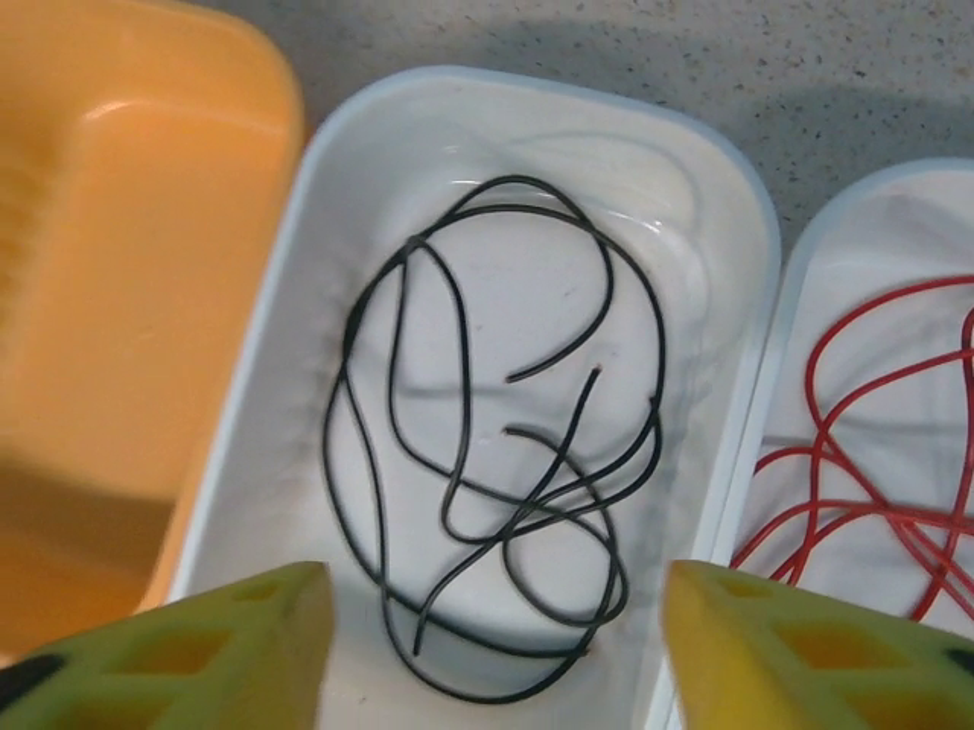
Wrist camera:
which direction should the robot hand go, and how much, to face the orange bin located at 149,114 straight on
Answer in cm. Just the number. Use signs: + is right and down. -> -16.4, -5.8
which direction should the robot hand go, and how much, to face the white plastic tray located at 428,133 straight on
Answer in cm. Just the number. Positive means right and down. -> -2.5, -5.3
What's the z-distance of the white plastic tray located at 428,133 from the camera? Answer in cm. Just the number. -> 22.7
What's the depth to the orange bin? Answer in cm. Just the number. -> 28.0
